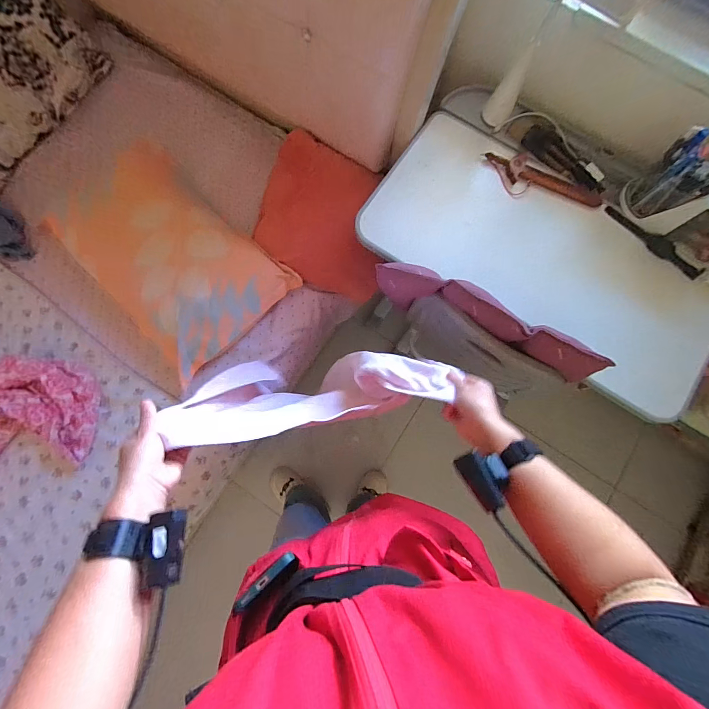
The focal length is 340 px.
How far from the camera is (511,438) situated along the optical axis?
43.5 cm

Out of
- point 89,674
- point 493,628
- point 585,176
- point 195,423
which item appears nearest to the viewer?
point 493,628

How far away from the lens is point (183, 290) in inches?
32.30

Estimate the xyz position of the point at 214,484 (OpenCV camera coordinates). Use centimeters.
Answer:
(-37.7, 34.9, 92.6)

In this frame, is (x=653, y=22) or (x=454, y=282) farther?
(x=653, y=22)

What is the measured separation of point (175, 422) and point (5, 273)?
90.2 cm

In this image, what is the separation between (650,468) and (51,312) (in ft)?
6.52

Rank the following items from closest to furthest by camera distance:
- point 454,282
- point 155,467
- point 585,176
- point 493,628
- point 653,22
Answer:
point 493,628
point 155,467
point 454,282
point 585,176
point 653,22

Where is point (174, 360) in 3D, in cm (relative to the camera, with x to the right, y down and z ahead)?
(-44.6, 1.4, 84.9)

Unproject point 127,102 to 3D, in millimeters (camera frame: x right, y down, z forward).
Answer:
(-670, -747, 1017)

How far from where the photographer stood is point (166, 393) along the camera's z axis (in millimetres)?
868

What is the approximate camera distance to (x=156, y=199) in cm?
93.1

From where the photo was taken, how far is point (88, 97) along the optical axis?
1.02m

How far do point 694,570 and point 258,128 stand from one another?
2062 mm

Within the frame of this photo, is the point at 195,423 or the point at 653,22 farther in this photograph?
the point at 653,22

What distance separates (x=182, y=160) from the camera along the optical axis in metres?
0.98

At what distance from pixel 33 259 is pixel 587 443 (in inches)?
77.77

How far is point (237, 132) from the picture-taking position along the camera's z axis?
3.310ft

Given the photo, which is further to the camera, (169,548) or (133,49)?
(133,49)

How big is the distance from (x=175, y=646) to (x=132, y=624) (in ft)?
3.42

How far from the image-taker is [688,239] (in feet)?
2.40

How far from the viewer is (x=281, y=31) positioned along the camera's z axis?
2.394 ft

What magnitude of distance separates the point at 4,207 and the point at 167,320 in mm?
614
